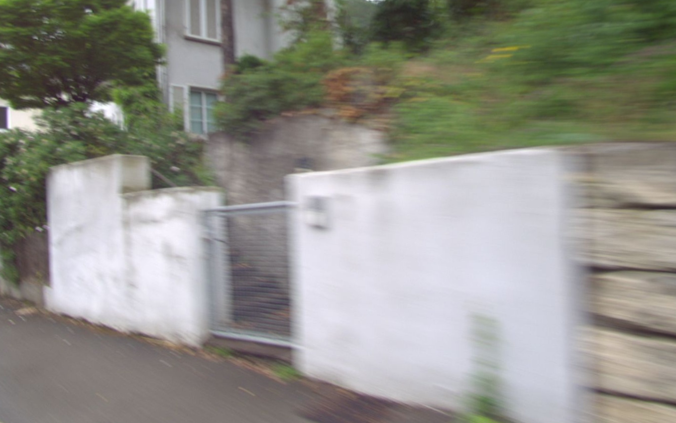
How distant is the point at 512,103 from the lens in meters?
4.43

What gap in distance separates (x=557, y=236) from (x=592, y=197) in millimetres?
270

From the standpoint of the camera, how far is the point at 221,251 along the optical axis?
4.68 meters

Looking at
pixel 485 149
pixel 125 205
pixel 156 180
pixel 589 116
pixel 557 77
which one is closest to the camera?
pixel 589 116

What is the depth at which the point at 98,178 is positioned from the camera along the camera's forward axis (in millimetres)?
5618

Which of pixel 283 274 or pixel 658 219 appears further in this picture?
pixel 283 274

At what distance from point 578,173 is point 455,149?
853mm

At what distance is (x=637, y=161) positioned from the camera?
282 centimetres

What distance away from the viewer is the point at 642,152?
2799 millimetres

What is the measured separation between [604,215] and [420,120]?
2.17m

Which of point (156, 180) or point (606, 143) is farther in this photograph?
point (156, 180)

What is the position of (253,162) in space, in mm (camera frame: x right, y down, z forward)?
(-1136, -639, 6546)

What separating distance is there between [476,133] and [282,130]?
3.01 m

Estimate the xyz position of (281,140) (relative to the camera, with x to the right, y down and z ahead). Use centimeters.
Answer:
(-75, -89, 635)

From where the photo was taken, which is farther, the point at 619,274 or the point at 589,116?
the point at 589,116

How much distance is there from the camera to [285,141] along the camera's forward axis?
6.32 metres

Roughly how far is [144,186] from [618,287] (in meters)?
4.78

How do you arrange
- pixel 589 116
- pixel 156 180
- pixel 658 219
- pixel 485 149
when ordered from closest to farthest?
pixel 658 219 < pixel 589 116 < pixel 485 149 < pixel 156 180

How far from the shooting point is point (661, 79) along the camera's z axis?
3.67 m

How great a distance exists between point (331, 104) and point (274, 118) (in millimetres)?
853

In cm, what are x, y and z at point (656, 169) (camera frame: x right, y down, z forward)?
(162, -21, 279)

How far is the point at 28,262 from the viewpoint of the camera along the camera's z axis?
22.4ft

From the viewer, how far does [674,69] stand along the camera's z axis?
3652 millimetres
